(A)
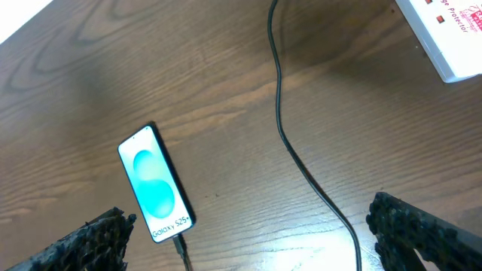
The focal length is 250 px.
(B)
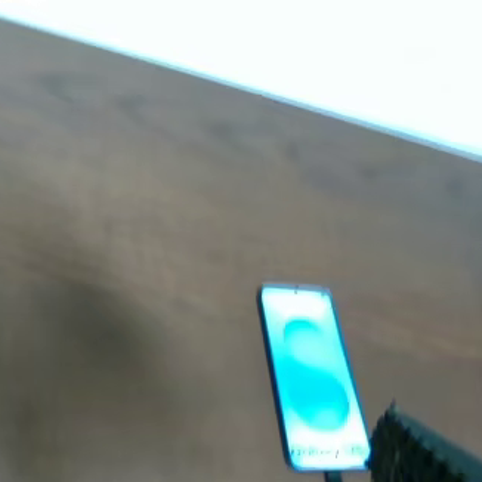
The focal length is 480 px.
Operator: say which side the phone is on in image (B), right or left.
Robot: right
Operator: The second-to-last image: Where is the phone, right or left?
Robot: left
